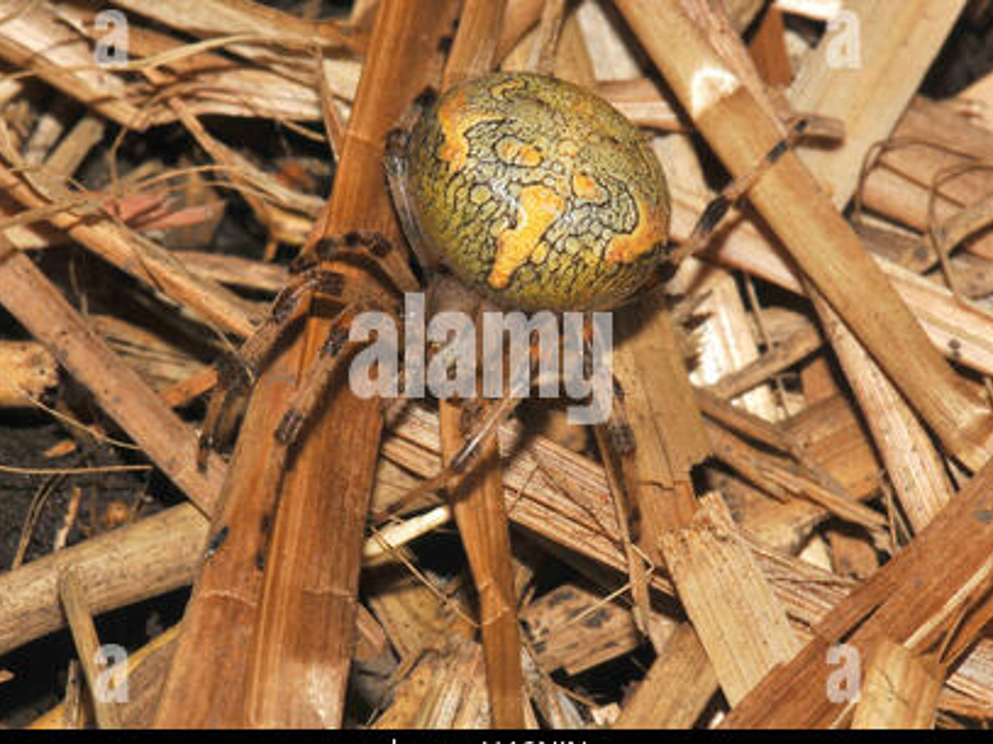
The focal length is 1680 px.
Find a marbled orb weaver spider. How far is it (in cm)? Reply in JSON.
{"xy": [498, 230], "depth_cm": 8.4}
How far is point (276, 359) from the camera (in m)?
0.088
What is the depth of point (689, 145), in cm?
10.0
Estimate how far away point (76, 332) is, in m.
0.089
